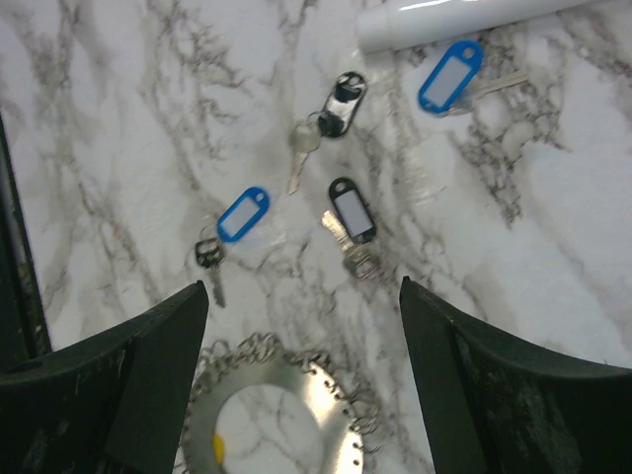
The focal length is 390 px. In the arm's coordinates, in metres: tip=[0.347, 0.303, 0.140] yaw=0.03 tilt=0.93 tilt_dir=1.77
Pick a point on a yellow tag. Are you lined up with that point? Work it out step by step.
Yellow tag: pixel (218, 443)
Spot straight below the gripper: (349, 274)
Gap right in the image: about -0.102 m
Gap up in the image: about -0.128 m
Image right, in the arm's axes = (cos(yaw), sin(yaw)) = (cos(0.03), sin(0.03)) = (1.000, 0.030)
Image up, in the arm's axes = (-sin(yaw), cos(yaw)) = (-0.030, 1.000)
Move = gap right * image right + gap up * image up = -0.102 * (1.000, 0.030) + (-0.128) * (-0.030, 1.000) = (-0.098, -0.131) m
Goal = tip + move = (0.347, 0.303) + (-0.098, -0.131) = (0.249, 0.172) m
Length of the move = sqrt((-0.098)^2 + (-0.131)^2) = 0.164 m
Lined up (within 0.02 m)? 0.164 >= 0.02, so no
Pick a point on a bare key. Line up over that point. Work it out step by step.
Bare key: pixel (306, 133)
Spot straight below the gripper: (349, 274)
Gap right in the image: about -0.028 m
Gap up in the image: about 0.099 m
Image right, in the arm's axes = (cos(yaw), sin(yaw)) = (cos(0.03), sin(0.03)) = (1.000, 0.030)
Image up, in the arm's axes = (-sin(yaw), cos(yaw)) = (-0.030, 1.000)
Move = gap right * image right + gap up * image up = -0.028 * (1.000, 0.030) + 0.099 * (-0.030, 1.000) = (-0.031, 0.098) m
Goal = tip + move = (0.347, 0.303) + (-0.031, 0.098) = (0.316, 0.401) m
Length of the move = sqrt((-0.031)^2 + 0.098^2) = 0.103 m
Lined up already (within 0.02 m)? 0.103 >= 0.02, so no
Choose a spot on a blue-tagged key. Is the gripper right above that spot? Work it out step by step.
Blue-tagged key: pixel (459, 64)
Spot straight below the gripper: (349, 274)
Gap right in the image: about 0.073 m
Gap up in the image: about 0.124 m
Image right, in the arm's axes = (cos(yaw), sin(yaw)) = (cos(0.03), sin(0.03)) = (1.000, 0.030)
Image up, in the arm's axes = (-sin(yaw), cos(yaw)) = (-0.030, 1.000)
Move = gap right * image right + gap up * image up = 0.073 * (1.000, 0.030) + 0.124 * (-0.030, 1.000) = (0.069, 0.126) m
Goal = tip + move = (0.347, 0.303) + (0.069, 0.126) = (0.416, 0.429) m
Length of the move = sqrt(0.069^2 + 0.126^2) = 0.144 m
Lined up (within 0.02 m)? 0.144 >= 0.02, so no
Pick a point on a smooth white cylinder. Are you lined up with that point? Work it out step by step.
Smooth white cylinder: pixel (396, 25)
Spot straight below the gripper: (349, 274)
Gap right in the image: about 0.037 m
Gap up in the image: about 0.152 m
Image right, in the arm's axes = (cos(yaw), sin(yaw)) = (cos(0.03), sin(0.03)) = (1.000, 0.030)
Image up, in the arm's axes = (-sin(yaw), cos(yaw)) = (-0.030, 1.000)
Move = gap right * image right + gap up * image up = 0.037 * (1.000, 0.030) + 0.152 * (-0.030, 1.000) = (0.032, 0.153) m
Goal = tip + move = (0.347, 0.303) + (0.032, 0.153) = (0.379, 0.456) m
Length of the move = sqrt(0.032^2 + 0.153^2) = 0.156 m
Lined up (within 0.02 m)? 0.156 >= 0.02, so no
